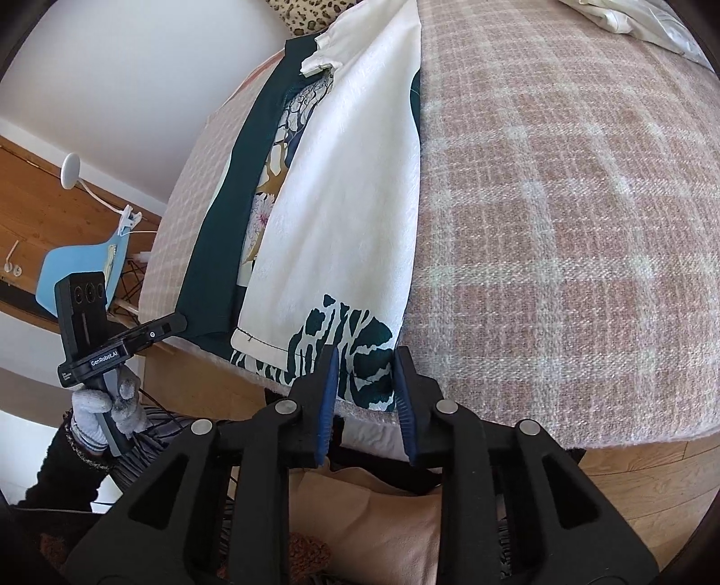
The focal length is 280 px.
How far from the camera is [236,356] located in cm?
18.4

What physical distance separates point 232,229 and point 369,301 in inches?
6.66

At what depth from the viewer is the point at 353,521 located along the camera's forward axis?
11.41 inches

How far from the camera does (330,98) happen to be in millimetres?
191

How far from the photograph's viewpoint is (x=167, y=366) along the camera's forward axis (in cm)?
125.5

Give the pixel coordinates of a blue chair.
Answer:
[81, 269]

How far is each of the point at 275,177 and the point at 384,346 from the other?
0.18 m

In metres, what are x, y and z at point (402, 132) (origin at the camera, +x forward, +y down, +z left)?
(0.148, -0.090, -0.025)

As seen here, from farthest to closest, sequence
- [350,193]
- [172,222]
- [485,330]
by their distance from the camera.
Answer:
[172,222], [350,193], [485,330]

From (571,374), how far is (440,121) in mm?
152

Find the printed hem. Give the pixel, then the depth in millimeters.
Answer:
[355,355], 123 millimeters

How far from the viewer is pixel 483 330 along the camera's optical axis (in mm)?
103

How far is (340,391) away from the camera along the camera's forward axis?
12.6 centimetres

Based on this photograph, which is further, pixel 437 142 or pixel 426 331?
pixel 437 142

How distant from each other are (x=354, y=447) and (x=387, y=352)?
436 millimetres

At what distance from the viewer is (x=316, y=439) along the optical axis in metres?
0.06

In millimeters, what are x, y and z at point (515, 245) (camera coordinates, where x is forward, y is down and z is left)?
(104, -17, -66)

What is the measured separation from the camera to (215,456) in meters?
0.06

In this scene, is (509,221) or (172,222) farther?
(172,222)
